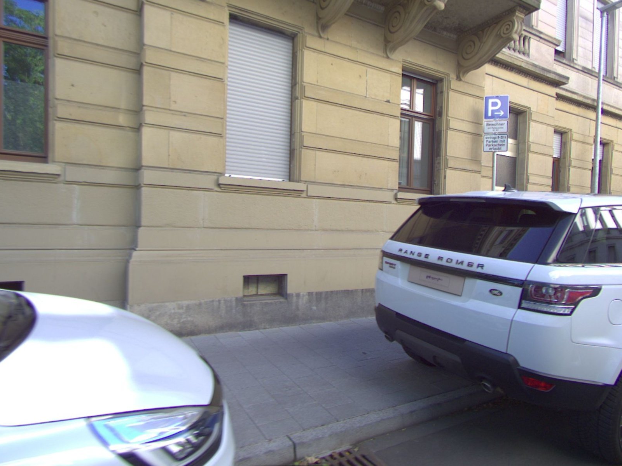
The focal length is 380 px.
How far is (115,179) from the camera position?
4.50 meters

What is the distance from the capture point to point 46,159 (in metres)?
4.18

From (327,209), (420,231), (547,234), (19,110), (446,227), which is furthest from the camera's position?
(327,209)

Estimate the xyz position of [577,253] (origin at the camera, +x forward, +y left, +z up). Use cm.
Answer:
(250, -170, -12)

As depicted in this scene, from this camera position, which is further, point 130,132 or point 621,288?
point 130,132

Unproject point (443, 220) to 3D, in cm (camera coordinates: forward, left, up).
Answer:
(312, -106, 10)

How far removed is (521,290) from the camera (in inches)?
96.2

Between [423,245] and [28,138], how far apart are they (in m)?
4.64

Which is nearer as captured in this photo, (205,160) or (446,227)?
(446,227)

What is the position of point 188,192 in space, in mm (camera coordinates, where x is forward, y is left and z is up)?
(4696, 1522, 491)

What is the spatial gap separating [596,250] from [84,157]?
16.1 ft

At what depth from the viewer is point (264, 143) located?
5.39m

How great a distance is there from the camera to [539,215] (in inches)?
106

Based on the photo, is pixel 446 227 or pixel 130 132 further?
pixel 130 132

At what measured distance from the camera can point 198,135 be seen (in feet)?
15.6

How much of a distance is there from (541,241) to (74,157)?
4.61m

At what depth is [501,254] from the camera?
2.60 m

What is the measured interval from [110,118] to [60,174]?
0.84 metres

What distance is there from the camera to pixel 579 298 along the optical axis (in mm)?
2401

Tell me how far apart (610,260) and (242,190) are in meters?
3.86

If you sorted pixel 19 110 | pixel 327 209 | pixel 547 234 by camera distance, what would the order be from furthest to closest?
pixel 327 209, pixel 19 110, pixel 547 234

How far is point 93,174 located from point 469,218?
4064mm

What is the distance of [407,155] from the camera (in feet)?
22.6
